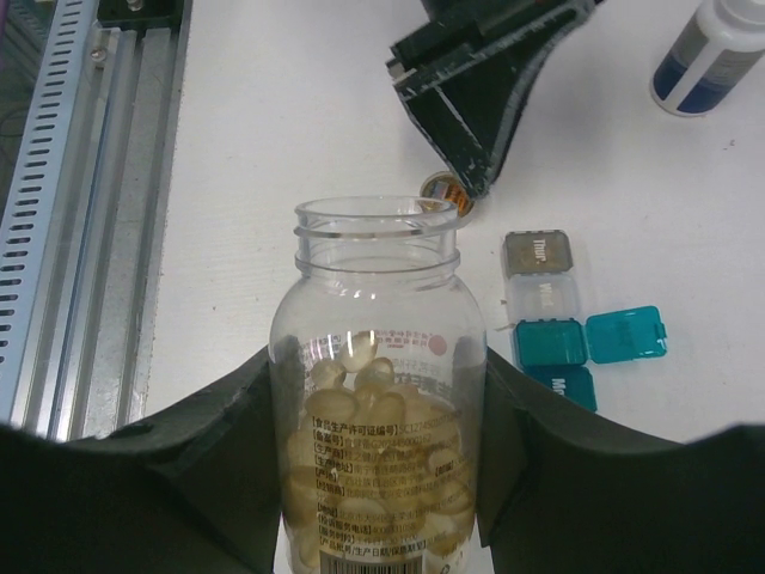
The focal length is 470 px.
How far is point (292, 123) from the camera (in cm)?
35.3
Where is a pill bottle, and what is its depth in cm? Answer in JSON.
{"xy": [378, 343], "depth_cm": 8.7}
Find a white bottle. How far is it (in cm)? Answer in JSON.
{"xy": [721, 42], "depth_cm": 28.4}
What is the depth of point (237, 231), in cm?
32.7
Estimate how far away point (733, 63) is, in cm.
29.3
